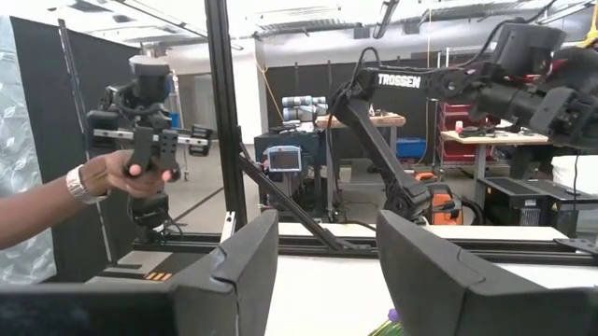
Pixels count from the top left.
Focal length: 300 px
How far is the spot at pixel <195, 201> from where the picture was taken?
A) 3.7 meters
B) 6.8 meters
A

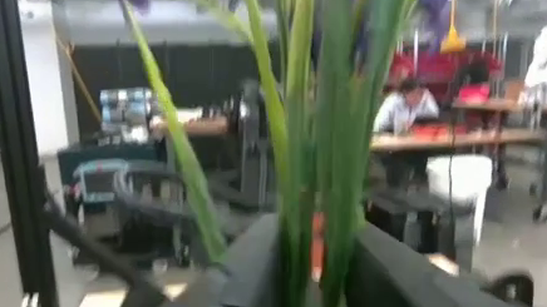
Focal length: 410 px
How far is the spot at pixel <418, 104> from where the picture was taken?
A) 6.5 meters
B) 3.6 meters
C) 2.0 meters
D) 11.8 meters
B

